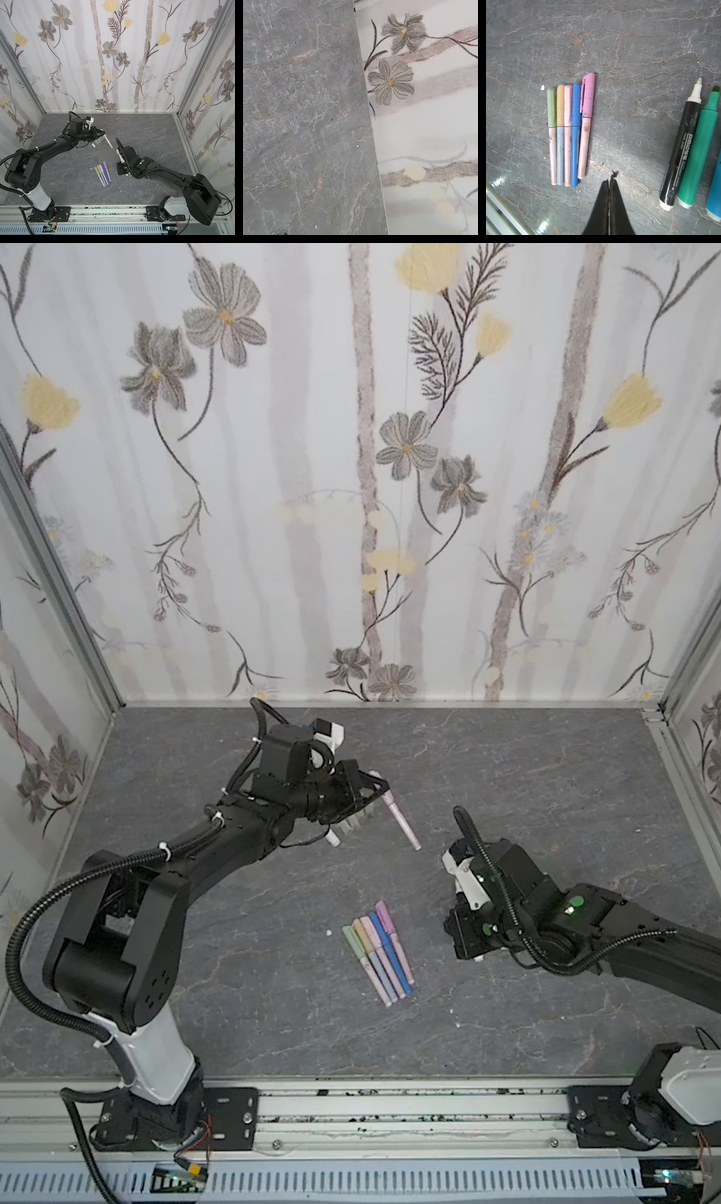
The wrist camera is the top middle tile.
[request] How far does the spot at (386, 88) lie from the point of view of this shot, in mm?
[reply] 751 mm
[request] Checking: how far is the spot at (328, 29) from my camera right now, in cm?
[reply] 53.5 cm
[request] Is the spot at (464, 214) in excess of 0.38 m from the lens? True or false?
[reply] true
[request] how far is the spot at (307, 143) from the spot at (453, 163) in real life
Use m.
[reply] 0.397 m
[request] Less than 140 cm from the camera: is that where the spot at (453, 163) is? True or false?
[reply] true
